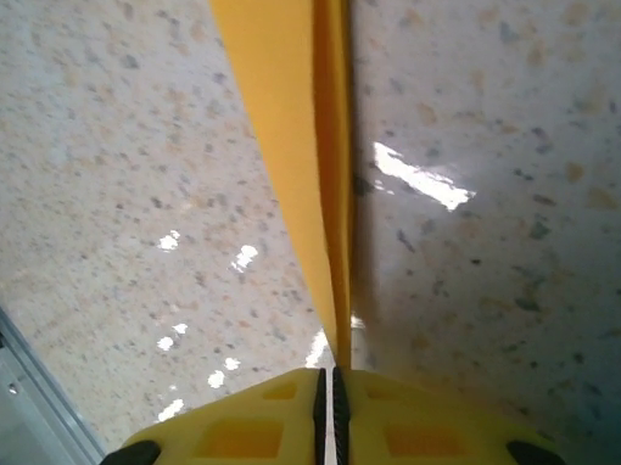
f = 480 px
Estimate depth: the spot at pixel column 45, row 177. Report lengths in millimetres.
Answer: 182
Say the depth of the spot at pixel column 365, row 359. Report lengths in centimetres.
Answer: 9.6
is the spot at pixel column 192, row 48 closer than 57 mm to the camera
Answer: no
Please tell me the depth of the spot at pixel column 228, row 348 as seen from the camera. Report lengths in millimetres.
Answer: 133
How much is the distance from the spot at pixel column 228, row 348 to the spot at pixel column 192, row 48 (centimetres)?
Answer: 7.8
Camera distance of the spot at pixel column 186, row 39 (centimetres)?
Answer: 9.8
